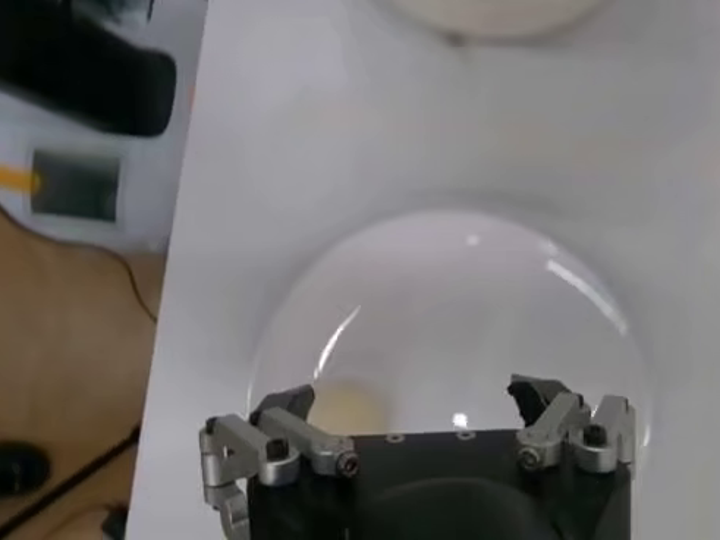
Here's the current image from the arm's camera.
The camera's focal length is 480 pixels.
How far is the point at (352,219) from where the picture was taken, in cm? 40.5 cm
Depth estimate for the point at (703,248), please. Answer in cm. 39.9 cm
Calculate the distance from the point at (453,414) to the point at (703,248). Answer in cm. 26.0 cm
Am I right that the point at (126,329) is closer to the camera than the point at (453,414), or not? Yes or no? no
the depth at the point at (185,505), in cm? 38.5 cm
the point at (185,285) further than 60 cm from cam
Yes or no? no
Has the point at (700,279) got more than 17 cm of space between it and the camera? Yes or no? yes
